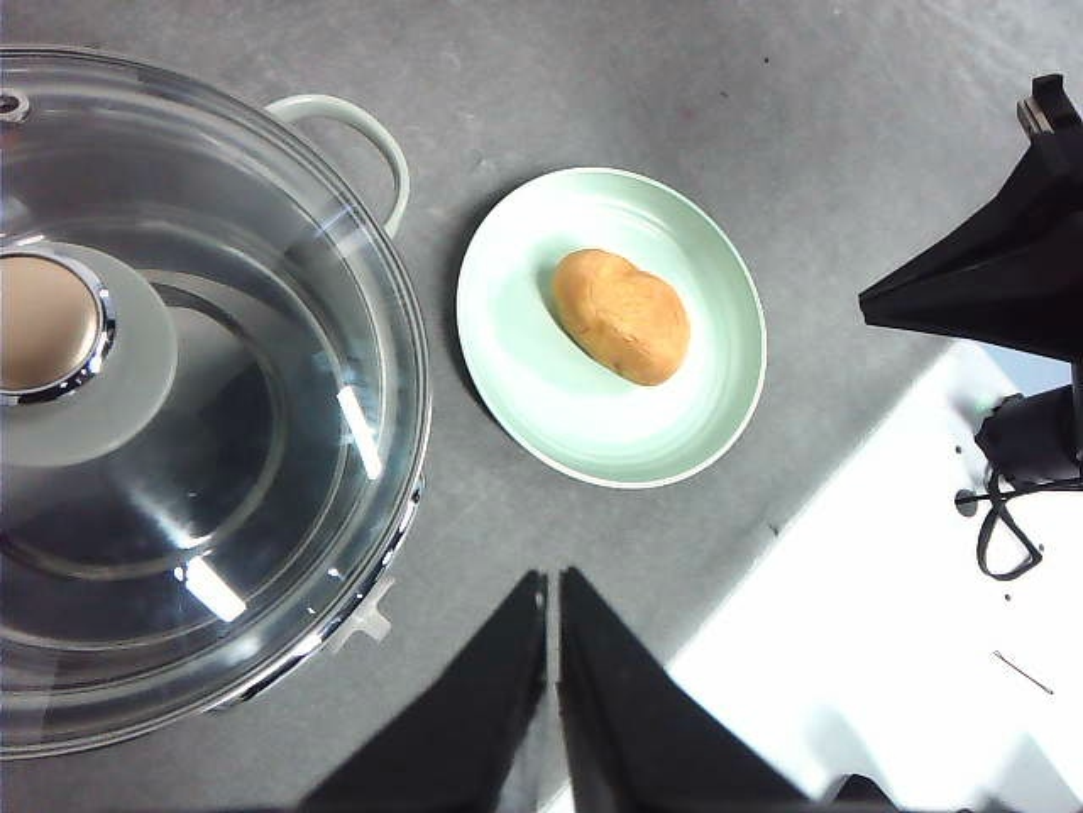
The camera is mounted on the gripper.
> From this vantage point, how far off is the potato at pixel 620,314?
44.2 cm
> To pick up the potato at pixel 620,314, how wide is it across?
6.0 cm
